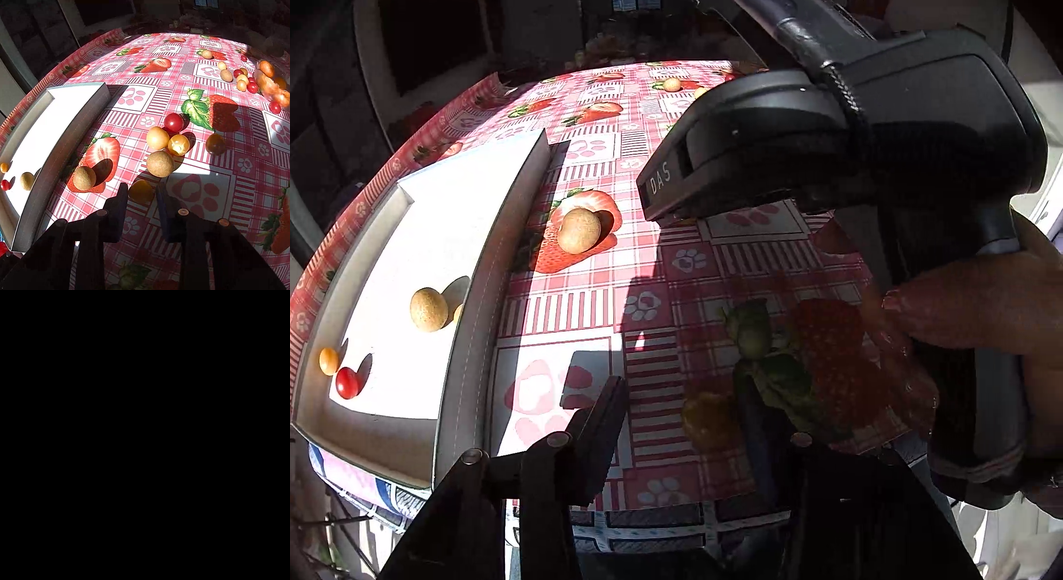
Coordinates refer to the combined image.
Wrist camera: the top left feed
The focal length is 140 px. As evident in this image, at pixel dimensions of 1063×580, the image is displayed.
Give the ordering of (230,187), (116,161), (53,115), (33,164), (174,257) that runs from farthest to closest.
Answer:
(53,115)
(33,164)
(116,161)
(230,187)
(174,257)

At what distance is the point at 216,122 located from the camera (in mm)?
154

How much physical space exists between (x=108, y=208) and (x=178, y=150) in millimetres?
82

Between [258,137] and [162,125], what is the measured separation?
0.13 m

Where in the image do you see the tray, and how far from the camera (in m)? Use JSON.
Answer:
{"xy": [39, 178], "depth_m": 0.118}

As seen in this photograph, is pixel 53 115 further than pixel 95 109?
Yes

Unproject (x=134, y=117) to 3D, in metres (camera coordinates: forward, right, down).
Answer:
(0.183, -0.014, -0.037)

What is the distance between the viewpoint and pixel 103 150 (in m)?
0.16

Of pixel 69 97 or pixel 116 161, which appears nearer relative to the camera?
pixel 116 161

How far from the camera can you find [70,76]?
1.087 feet

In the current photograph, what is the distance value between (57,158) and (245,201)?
21.2cm

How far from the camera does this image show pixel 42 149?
7.26 inches

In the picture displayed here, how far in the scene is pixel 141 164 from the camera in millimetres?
143

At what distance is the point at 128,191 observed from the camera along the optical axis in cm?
11.5

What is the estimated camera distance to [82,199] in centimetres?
13.2

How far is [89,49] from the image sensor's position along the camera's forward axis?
1.238ft

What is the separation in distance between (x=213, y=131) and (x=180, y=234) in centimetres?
12.3

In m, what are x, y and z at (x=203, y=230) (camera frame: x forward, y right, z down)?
(0.062, 0.034, 0.048)
